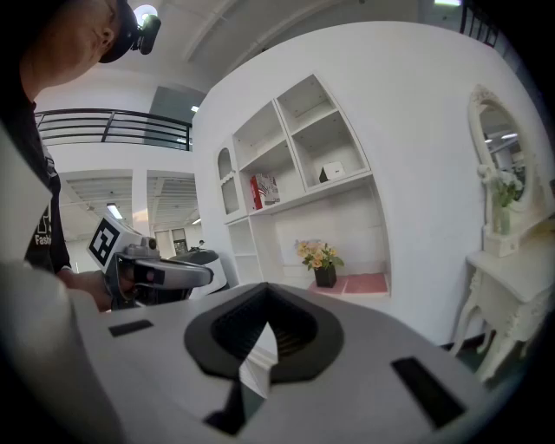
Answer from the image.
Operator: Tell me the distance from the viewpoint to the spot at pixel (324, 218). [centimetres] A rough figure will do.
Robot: 78 centimetres.
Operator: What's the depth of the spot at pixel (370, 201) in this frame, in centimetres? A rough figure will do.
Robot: 61 centimetres.
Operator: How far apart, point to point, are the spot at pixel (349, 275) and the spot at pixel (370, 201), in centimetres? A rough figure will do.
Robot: 44 centimetres.
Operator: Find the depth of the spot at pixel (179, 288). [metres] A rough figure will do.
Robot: 0.14 metres.
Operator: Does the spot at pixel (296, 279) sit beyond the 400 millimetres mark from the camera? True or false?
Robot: True.
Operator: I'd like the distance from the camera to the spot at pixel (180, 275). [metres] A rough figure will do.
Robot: 0.14 metres.
